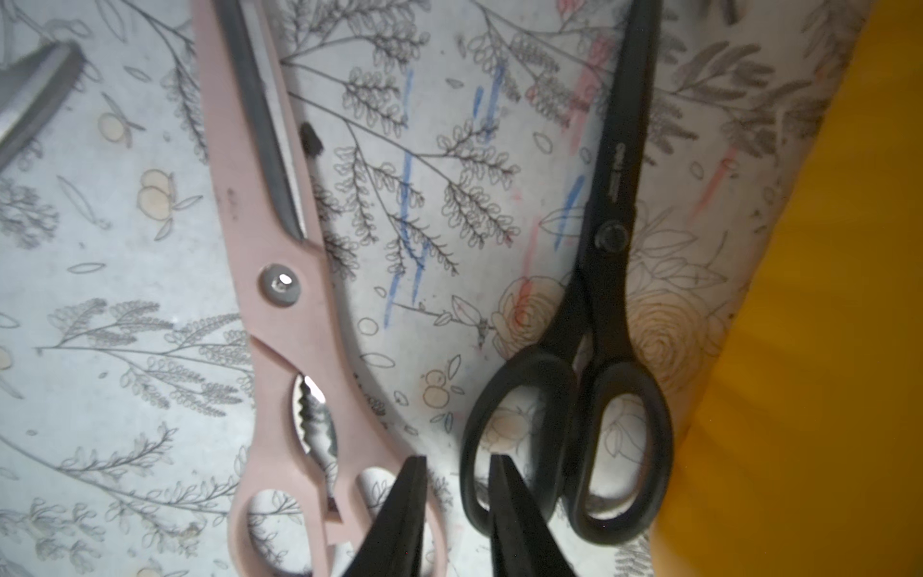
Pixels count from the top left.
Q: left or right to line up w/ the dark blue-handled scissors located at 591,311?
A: right
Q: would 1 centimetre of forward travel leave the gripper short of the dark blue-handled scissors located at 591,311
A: yes
